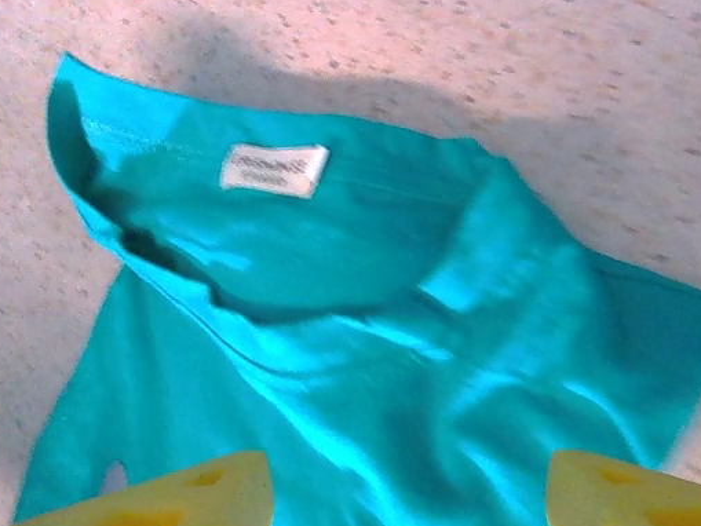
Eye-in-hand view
Question: Checking: how far is the teal fabric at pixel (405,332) from my camera right now (centimeters)? Format: JSON
Answer: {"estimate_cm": 17.3}

